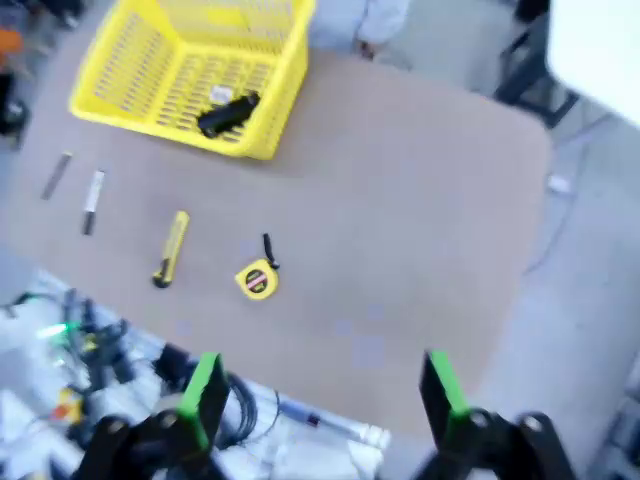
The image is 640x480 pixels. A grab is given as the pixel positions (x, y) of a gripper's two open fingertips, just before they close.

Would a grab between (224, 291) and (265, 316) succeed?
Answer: No

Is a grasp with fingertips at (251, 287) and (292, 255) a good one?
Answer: No

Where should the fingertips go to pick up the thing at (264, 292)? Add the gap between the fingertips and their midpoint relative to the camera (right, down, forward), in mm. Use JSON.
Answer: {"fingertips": [[258, 254], [268, 302]], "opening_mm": 80, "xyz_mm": [-93, 47, 591]}

